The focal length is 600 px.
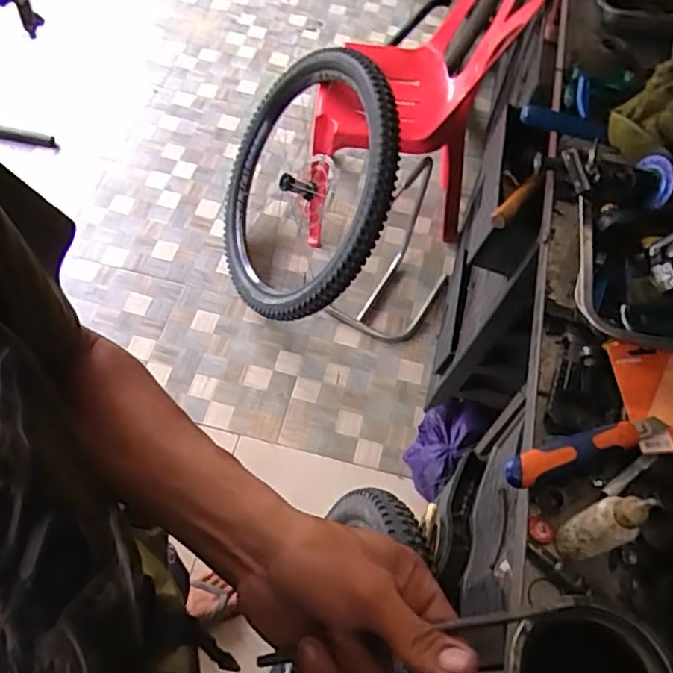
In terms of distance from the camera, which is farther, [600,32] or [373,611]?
[600,32]

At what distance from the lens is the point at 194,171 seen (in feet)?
6.612

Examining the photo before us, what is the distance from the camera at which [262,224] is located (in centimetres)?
188.5

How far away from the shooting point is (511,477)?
2.019ft

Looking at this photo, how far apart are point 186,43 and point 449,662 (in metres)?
2.457

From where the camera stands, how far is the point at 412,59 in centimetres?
168.3

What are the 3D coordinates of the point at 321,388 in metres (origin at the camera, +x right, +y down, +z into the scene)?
(-0.041, 0.141, 1.627)

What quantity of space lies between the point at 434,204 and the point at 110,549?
1.805 meters

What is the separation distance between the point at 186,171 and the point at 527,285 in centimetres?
135.4

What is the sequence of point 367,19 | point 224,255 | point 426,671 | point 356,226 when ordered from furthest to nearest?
point 367,19, point 224,255, point 356,226, point 426,671

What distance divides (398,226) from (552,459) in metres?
1.459

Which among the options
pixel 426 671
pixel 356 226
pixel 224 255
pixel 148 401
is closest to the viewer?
pixel 426 671

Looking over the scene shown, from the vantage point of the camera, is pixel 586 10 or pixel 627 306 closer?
pixel 627 306

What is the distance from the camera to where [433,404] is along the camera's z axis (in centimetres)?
152.2

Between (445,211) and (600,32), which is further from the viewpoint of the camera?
(445,211)

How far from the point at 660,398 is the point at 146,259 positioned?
5.037ft

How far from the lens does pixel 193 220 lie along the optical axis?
1904mm

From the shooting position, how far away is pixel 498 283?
117.5 centimetres

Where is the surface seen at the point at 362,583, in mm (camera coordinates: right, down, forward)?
(13, 124, 303)

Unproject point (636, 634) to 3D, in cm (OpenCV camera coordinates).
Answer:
(27.2, 27.0, 54.3)

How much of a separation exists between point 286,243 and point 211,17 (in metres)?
1.229

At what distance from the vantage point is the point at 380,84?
134.6 cm

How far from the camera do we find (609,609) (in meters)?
0.553
